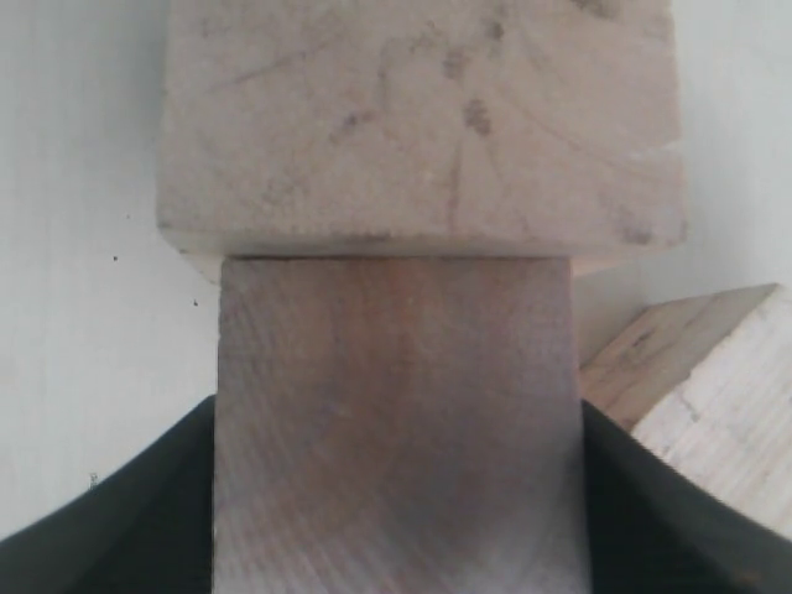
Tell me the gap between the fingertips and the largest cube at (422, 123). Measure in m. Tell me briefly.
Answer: Something like 0.061 m.
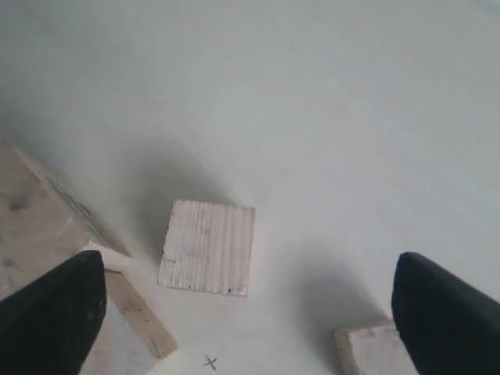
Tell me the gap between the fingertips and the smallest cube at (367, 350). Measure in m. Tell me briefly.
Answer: Something like 0.129 m.
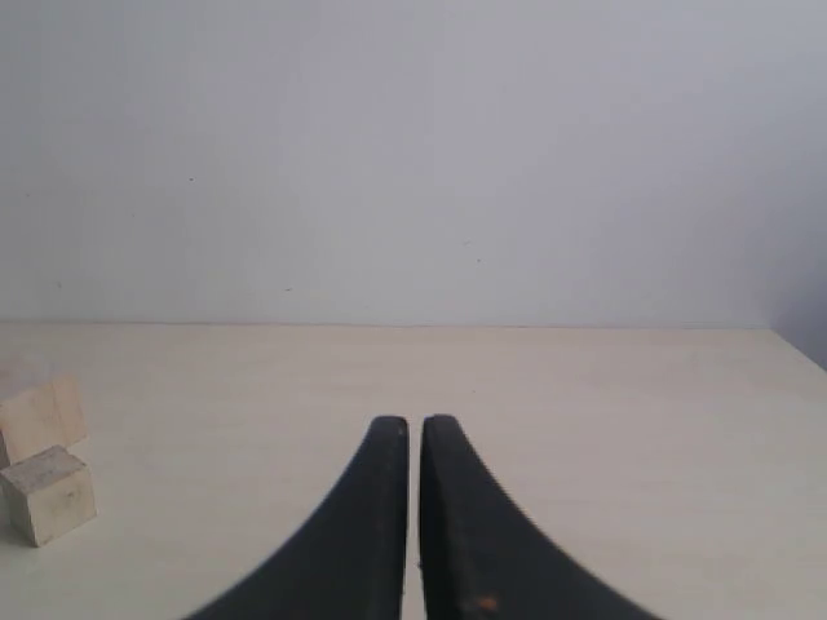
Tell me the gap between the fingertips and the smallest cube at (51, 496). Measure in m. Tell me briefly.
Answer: Something like 0.372 m.
